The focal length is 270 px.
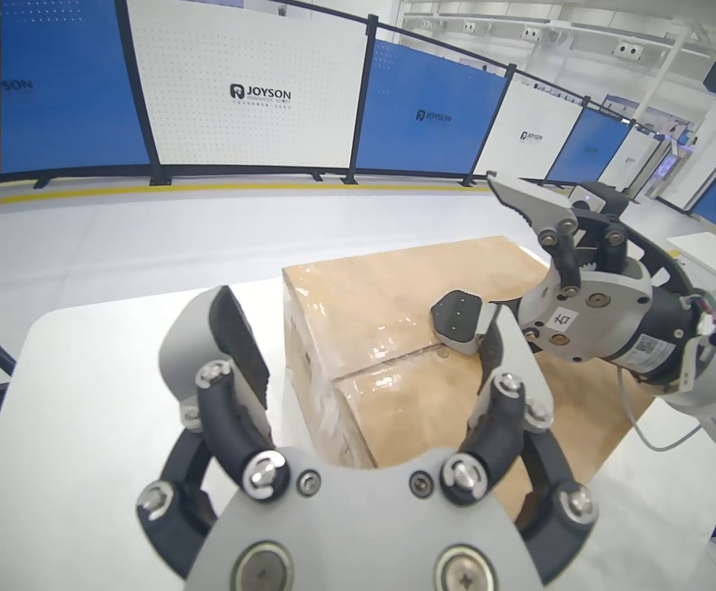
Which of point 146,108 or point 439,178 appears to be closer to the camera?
point 146,108

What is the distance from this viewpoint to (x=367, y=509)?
57 millimetres

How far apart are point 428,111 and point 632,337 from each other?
2.775 metres

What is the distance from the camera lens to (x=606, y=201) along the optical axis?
19.6 cm

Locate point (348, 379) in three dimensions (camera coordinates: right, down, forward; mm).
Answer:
(-10, 53, 170)

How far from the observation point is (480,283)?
0.278 metres

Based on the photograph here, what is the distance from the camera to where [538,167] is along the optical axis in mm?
3406

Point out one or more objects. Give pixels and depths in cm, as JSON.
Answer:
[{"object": "box", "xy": [402, 334], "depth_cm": 20.5}]

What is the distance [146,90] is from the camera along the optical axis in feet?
4.980

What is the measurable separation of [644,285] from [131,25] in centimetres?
234.8

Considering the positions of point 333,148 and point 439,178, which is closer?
point 333,148

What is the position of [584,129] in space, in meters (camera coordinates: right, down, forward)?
(2.848, -2.164, 3.255)

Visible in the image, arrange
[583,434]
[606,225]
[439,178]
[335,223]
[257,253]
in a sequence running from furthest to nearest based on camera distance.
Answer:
[439,178] → [335,223] → [257,253] → [583,434] → [606,225]

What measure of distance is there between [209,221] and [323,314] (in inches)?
70.89

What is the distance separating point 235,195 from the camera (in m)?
1.968

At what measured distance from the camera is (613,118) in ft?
10.913

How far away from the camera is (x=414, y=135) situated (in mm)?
2439

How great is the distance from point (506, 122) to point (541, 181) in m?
1.333
